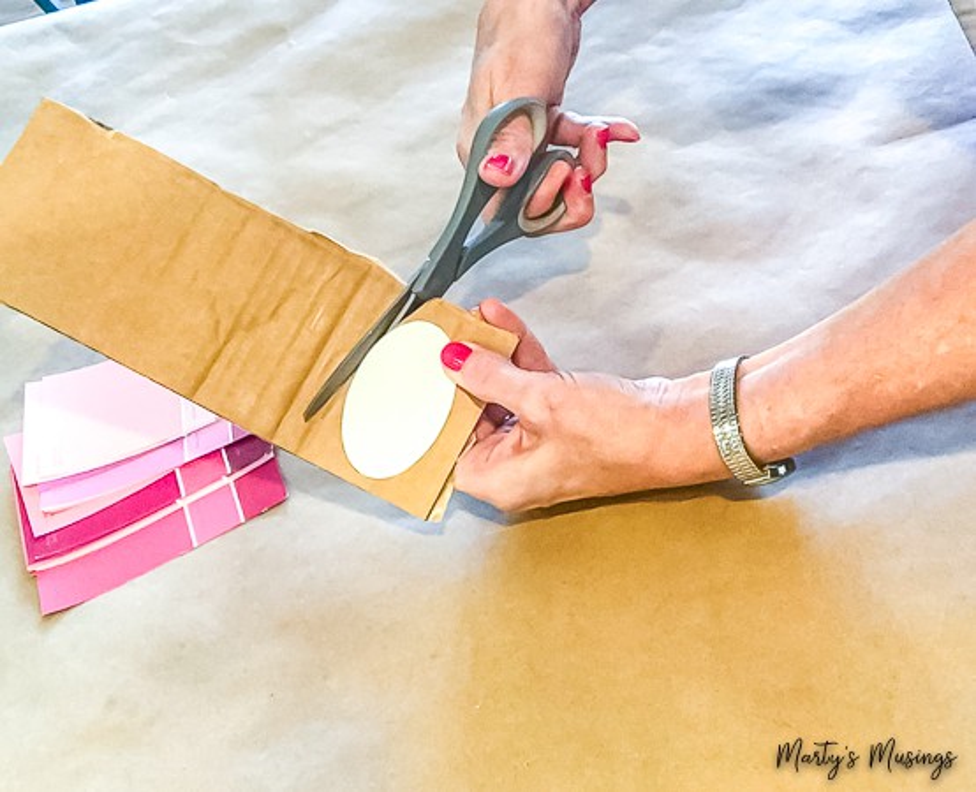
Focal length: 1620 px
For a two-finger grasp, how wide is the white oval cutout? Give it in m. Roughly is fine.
roughly 0.05 metres
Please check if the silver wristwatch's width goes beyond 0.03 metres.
no
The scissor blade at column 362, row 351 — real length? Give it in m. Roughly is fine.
roughly 0.08 metres
